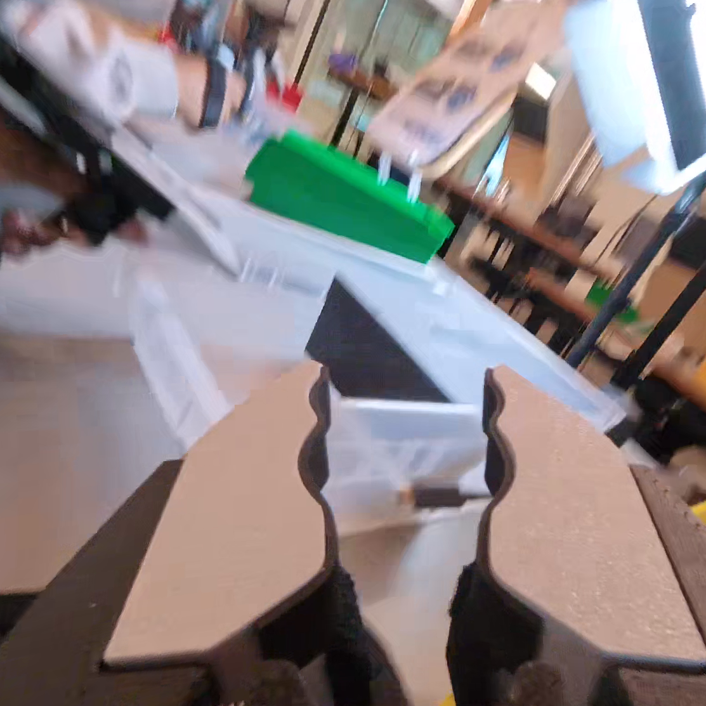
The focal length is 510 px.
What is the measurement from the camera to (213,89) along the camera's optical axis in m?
0.74

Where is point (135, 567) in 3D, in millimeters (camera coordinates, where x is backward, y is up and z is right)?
(-74, -31, -30)

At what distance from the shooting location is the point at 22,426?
257 millimetres

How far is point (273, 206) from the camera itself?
77.2 cm

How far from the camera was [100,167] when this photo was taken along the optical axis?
27.9 cm

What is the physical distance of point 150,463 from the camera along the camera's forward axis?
269mm

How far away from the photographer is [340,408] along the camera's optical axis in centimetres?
22.0

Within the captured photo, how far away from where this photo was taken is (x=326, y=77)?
525.9 cm

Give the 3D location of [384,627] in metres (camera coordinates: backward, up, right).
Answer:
(-0.237, -0.136, 0.016)

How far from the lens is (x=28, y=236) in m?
0.31

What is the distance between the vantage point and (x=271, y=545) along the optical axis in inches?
2.98
